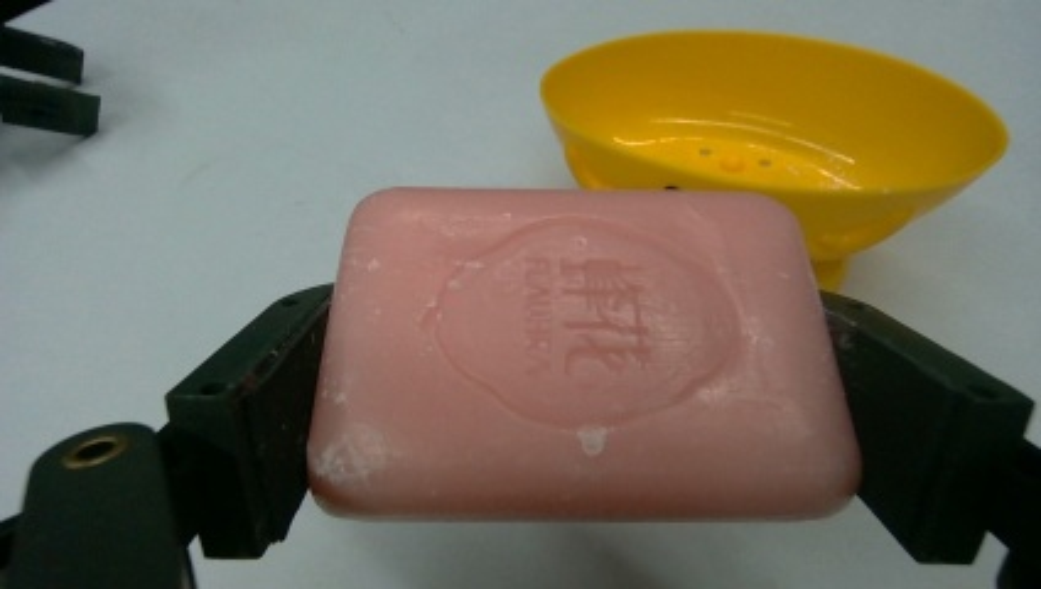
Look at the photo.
What is the length of the pink soap bar at its widest or tallest, whichever is longer in cm?
7.2 cm
Across, is the pink soap bar bigger than 12 cm? True or false?
false
